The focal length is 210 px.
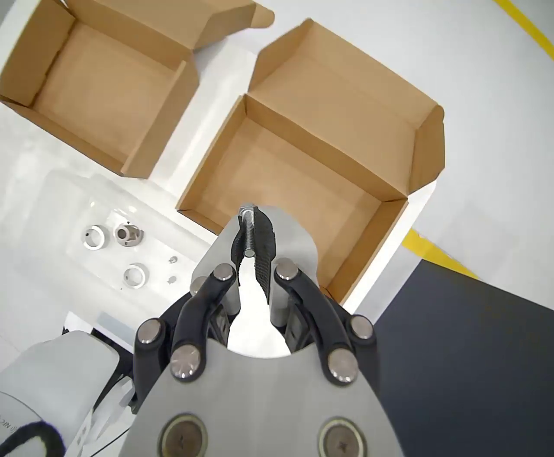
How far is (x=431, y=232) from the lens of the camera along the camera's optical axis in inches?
44.15

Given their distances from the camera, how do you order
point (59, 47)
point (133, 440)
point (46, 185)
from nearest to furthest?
point (133, 440) → point (46, 185) → point (59, 47)

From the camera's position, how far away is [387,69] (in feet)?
1.31

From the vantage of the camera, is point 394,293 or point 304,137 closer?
point 304,137

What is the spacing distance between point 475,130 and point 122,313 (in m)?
1.69

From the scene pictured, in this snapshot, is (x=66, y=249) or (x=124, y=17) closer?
(x=124, y=17)

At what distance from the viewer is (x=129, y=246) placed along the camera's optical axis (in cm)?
40.4

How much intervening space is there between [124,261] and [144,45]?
0.41 metres

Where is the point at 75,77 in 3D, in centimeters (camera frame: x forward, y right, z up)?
(38.1, -37.5, 28.9)

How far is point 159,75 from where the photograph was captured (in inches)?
15.02

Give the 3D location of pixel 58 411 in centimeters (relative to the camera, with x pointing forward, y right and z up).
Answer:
(32.5, -36.4, -33.3)

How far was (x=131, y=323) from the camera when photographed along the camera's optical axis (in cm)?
42.8

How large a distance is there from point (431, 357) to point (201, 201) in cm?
103.7

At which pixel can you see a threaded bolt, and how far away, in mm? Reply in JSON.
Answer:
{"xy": [246, 218], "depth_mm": 129}

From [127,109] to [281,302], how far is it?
1.558ft

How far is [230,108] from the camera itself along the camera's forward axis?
38.6cm

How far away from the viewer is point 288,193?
395mm

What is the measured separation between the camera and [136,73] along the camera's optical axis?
15.00 inches
